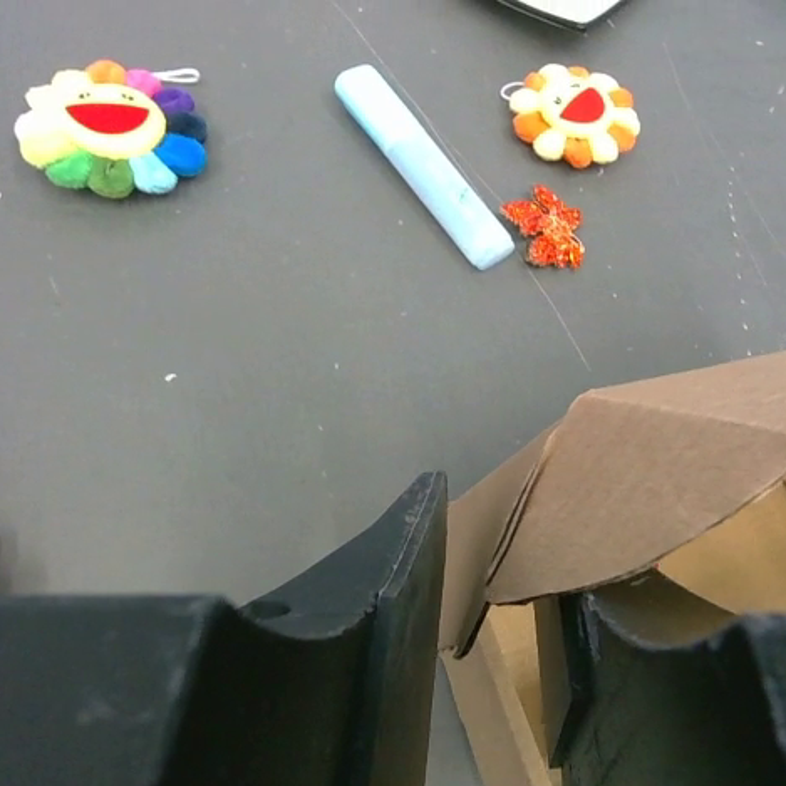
Which way should I push the red glitter star to get it closer to the sunflower toy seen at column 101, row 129: right or left, from the camera's view? left
If the photo were flipped vertically, which side would the sunflower toy be on, left or right? left
Suppose a toy car drives from the red glitter star straight to the photo's left side. Does it have to cross the middle of the photo? yes
